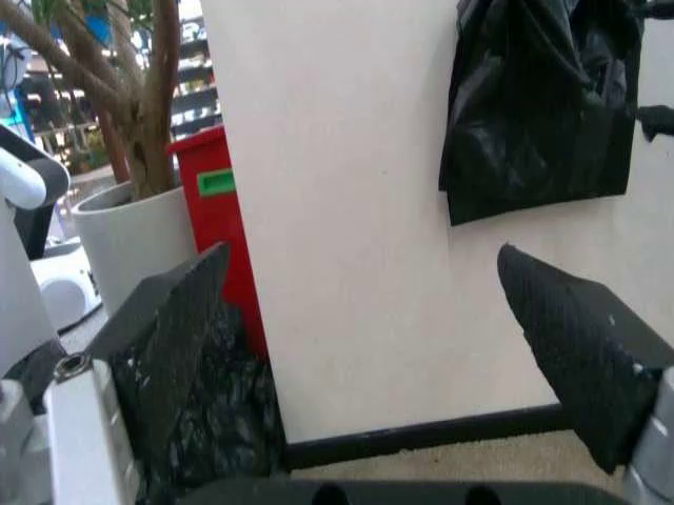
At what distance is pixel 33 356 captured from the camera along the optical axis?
0.746 meters

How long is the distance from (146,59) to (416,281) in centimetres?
84.4

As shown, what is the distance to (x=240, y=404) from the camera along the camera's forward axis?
2.329ft

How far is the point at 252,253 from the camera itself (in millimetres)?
664

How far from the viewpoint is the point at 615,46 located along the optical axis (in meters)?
0.523

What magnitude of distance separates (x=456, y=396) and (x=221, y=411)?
1.641 ft

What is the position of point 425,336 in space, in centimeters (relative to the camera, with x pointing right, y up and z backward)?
(19.1, -12.8, -70.8)

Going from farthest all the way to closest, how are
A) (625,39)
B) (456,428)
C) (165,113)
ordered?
(165,113)
(456,428)
(625,39)

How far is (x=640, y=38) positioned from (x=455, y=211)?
33.1 cm

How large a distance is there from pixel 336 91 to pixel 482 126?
245mm

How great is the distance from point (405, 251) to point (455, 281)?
0.366 ft

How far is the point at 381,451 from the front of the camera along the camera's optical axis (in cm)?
78.5

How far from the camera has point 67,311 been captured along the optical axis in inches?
60.10

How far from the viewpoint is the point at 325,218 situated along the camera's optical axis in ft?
2.108

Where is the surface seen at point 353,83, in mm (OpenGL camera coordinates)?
(32, 217, -577)

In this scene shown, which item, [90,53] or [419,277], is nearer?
[419,277]

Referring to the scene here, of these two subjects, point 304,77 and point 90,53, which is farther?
point 90,53

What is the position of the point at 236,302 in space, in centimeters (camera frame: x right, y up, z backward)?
(-23.3, -8.6, -80.7)

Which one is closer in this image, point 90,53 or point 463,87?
point 463,87

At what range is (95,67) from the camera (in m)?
0.901

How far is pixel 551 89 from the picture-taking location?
0.541 m

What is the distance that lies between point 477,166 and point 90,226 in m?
0.884

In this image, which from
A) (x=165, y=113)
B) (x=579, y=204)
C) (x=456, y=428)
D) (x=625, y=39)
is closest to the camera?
(x=625, y=39)
